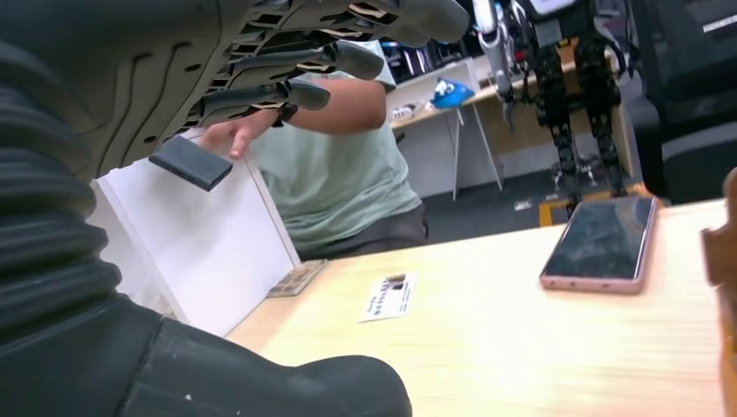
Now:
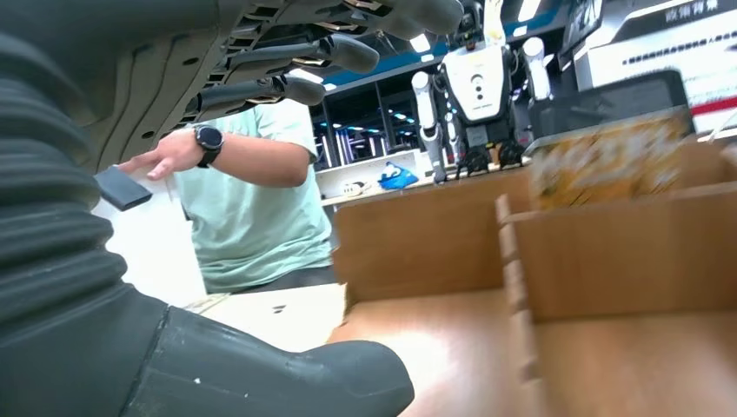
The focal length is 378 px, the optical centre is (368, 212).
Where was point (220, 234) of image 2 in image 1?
[294, 189]
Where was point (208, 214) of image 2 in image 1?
[277, 167]
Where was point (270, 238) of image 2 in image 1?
[349, 187]
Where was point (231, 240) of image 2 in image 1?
[308, 194]
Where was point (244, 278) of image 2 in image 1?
[327, 232]
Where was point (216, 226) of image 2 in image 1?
[289, 179]
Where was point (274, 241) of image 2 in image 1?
[353, 190]
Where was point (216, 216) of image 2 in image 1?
[286, 169]
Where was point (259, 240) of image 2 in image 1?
[337, 190]
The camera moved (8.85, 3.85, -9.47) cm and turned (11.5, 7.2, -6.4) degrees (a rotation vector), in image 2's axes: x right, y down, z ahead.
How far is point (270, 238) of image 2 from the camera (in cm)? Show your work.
In image 1: (349, 187)
Lens distortion: small
Without the rotation = (349, 187) rotated by (-11.5, -7.2, 6.4) degrees = (299, 259)
Shift in x = 299 - 270 = 29 px
Pixels from centre = 299 - 368 = -69 px
Depth = (focal length × move right - pixels from centre × move ahead) / shift = (378 × 8.85 - (-69) × (-9.47)) / 29 = (3345.3 - 653.43) / 29 = 2691.87 / 29 = 92.8 cm
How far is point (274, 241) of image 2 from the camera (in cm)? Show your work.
In image 1: (353, 190)
Lens distortion: small
Without the rotation = (353, 190) rotated by (-11.5, -7.2, 6.4) degrees = (303, 262)
Shift in x = 303 - 274 = 29 px
Pixels from centre = 303 - 368 = -65 px
Depth = (focal length × move right - pixels from centre × move ahead) / shift = (378 × 8.85 - (-65) × (-9.47)) / 29 = (3345.3 - 615.55) / 29 = 2729.75 / 29 = 94.1 cm
